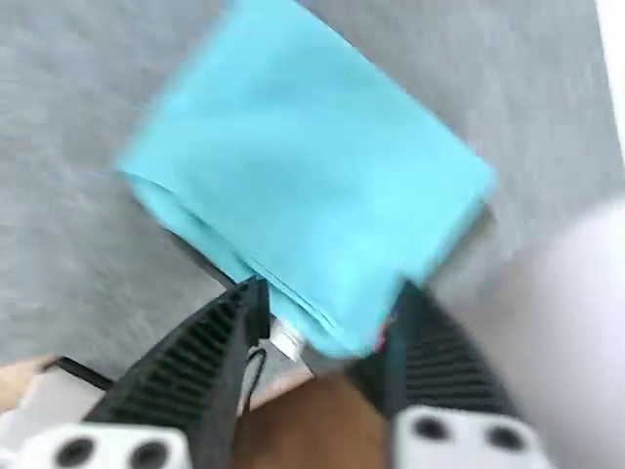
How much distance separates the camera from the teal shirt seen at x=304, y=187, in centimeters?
24.5 cm
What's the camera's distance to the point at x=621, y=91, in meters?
0.351 m
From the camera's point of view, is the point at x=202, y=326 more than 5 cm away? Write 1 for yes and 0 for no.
1
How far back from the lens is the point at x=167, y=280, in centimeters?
27.6 cm
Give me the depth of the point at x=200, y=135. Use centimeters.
22.8 cm
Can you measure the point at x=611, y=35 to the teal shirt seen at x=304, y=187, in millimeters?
284 mm
